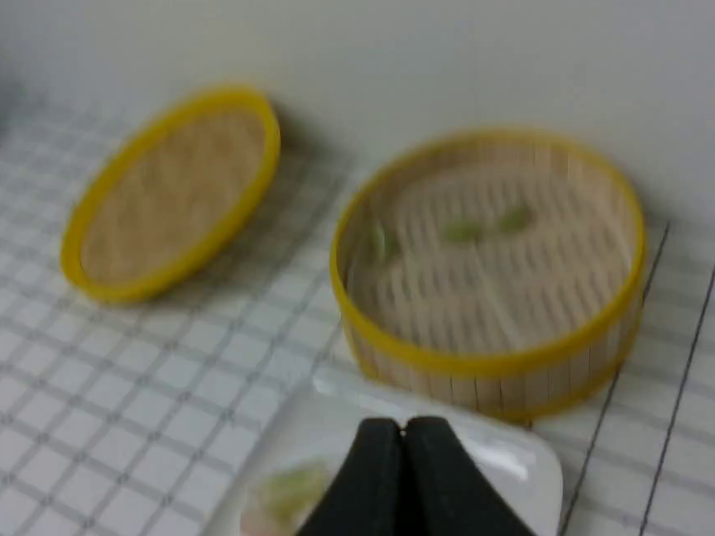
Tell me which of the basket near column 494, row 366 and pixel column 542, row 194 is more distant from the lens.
pixel column 542, row 194
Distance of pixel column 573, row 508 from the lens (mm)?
516 mm
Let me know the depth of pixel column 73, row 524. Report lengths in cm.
59.3 cm
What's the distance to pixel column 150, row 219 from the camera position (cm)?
83.0 cm
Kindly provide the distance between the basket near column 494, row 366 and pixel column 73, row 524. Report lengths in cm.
35.0 cm
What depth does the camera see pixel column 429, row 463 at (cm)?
9.7 cm
